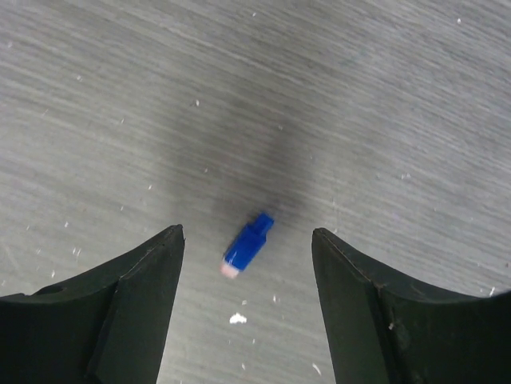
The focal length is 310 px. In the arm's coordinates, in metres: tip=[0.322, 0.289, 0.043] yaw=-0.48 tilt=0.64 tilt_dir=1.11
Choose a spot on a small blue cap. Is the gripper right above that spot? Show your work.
Small blue cap: at (251, 239)
Spot straight below the gripper: (248, 216)
Offset right in the picture ≈ 0.001 m
Offset up in the picture ≈ -0.011 m
Picture right, in the arm's axes = (cos(yaw), sin(yaw)) = (cos(-0.48), sin(-0.48)) = (0.887, -0.462)
Picture up, in the arm's axes = (-sin(yaw), cos(yaw)) = (0.462, 0.887)
Move = offset right × picture right + offset up × picture up = 0.001 × (0.887, -0.462) + (-0.011) × (0.462, 0.887) = (-0.004, -0.010) m
New position = tip + move = (0.322, 0.289) + (-0.004, -0.010) = (0.318, 0.279) m
Distance to move = √((-0.004)² + (-0.010)²) = 0.011 m
Lined up (within 0.02 m)? 0.011 < 0.02, so yes
